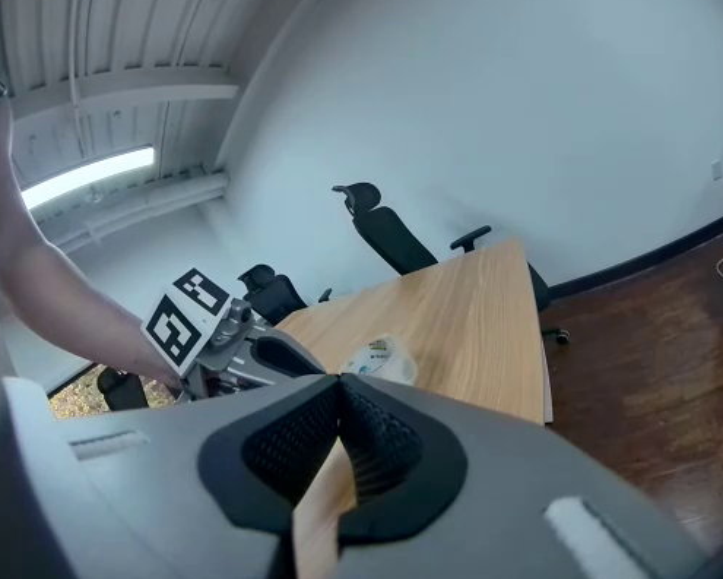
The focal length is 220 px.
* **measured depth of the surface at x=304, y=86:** 1150 millimeters
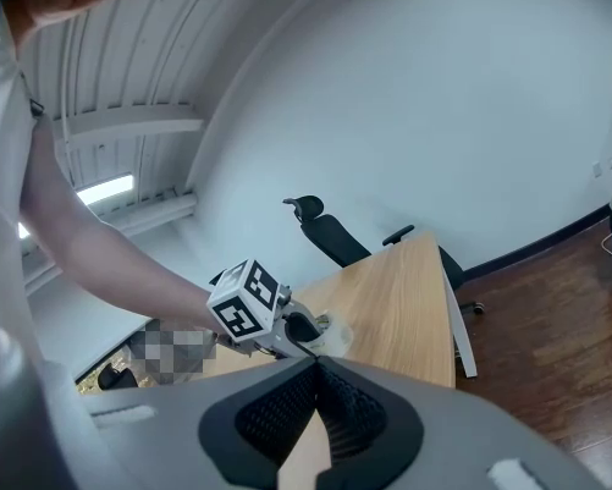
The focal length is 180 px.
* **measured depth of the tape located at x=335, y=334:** 279 millimeters
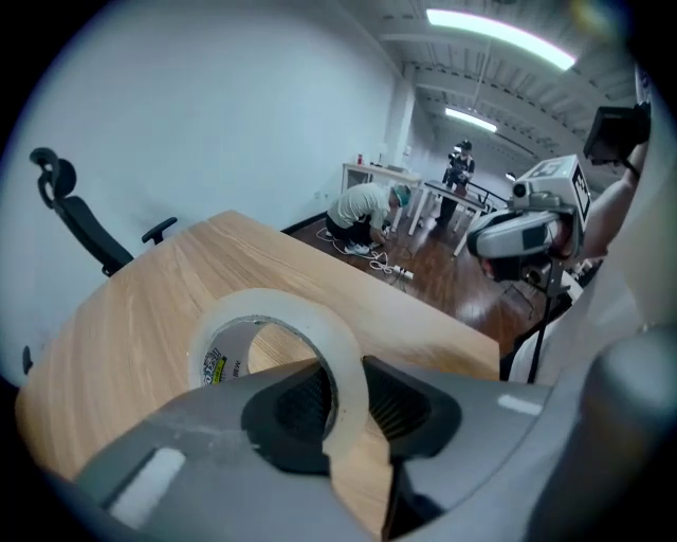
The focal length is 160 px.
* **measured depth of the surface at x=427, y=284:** 1397 millimeters
